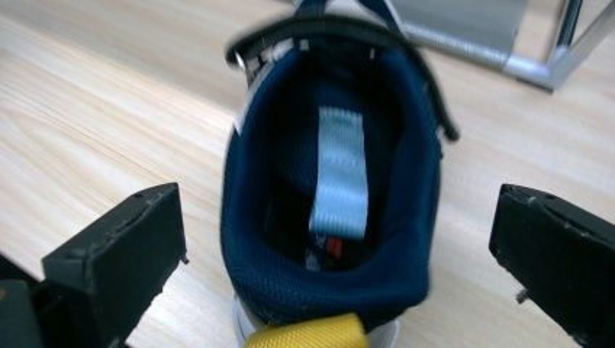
<question>Checking: how far is pixel x=182, y=100 from my camera right now? Reply in plain English.</question>
<answer>Looking through the camera, pixel x=182, y=100 is about 8.4 inches away.</answer>
<question>Checking: how far is pixel x=95, y=38 from my camera right now? Reply in plain English.</question>
<answer>Looking through the camera, pixel x=95, y=38 is about 9.5 inches away.</answer>
<question>Checking: how far is pixel x=457, y=35 from my camera right now? Reply in plain English.</question>
<answer>Looking through the camera, pixel x=457, y=35 is about 8.5 inches away.</answer>
